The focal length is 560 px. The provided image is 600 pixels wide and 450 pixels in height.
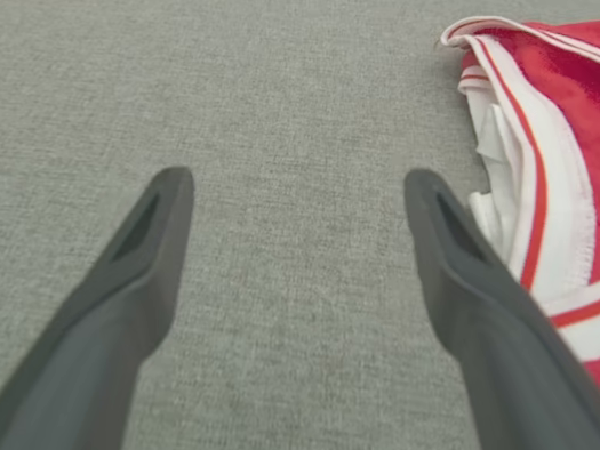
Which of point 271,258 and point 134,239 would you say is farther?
point 271,258

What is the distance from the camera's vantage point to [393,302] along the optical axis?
0.579 feet

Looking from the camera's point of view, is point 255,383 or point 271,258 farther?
point 271,258

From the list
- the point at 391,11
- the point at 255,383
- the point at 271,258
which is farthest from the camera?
the point at 391,11

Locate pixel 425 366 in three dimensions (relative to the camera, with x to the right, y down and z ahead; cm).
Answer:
(3.6, 4.0, 16.5)

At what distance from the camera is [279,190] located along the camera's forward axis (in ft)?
0.67

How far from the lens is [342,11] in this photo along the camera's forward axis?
30.1cm

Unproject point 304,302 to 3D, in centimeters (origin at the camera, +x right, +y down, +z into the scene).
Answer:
(0.2, 2.3, 17.5)

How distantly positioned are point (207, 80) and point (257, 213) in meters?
0.08

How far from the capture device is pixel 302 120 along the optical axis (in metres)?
0.23

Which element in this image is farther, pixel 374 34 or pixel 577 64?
pixel 374 34

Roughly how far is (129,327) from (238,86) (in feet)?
0.60

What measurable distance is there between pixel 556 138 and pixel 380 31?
13.0cm

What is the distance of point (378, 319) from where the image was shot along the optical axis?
6.81 inches

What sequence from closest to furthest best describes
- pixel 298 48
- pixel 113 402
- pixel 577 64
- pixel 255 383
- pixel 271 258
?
pixel 113 402
pixel 255 383
pixel 271 258
pixel 577 64
pixel 298 48

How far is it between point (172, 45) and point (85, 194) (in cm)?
10.2

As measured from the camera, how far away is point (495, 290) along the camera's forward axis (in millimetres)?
75

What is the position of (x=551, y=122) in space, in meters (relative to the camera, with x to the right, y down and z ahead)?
(0.091, -0.037, 0.195)

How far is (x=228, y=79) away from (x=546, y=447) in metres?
0.21

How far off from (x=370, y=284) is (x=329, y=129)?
0.07 m

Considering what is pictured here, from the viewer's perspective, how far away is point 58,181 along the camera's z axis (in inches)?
7.96

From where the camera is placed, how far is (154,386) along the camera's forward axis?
158 millimetres

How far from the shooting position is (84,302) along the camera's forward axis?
0.08m
